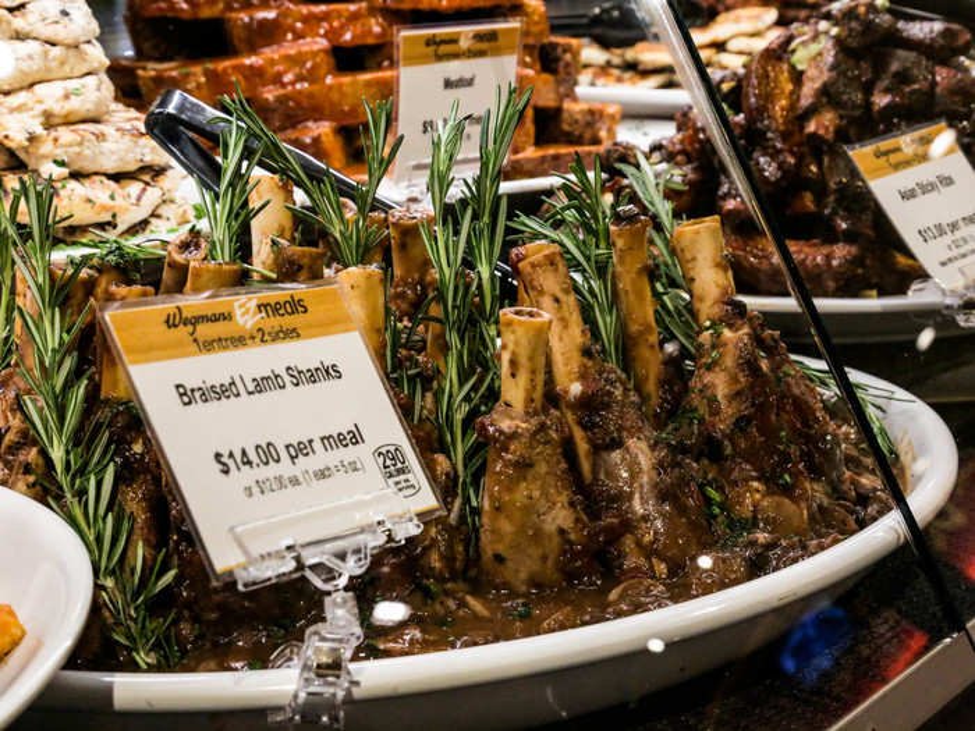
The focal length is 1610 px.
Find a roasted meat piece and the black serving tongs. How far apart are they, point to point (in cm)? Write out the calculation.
Roasted meat piece: pixel (751, 400), depth ≈ 70.3 cm
Black serving tongs: pixel (201, 164), depth ≈ 76.3 cm
Offset in the image plane ≈ 27.4 cm
Depth offset = 76.3 − 70.3 = 6.0 cm
Distance = √(offset in the image plane² + depth offset²) = √(27.4² + 6.0²) = 28.0 cm
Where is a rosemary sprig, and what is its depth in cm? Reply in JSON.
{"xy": [467, 288], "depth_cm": 69.1}
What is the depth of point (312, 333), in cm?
61.2
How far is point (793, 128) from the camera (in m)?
1.11
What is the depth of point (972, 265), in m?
0.79
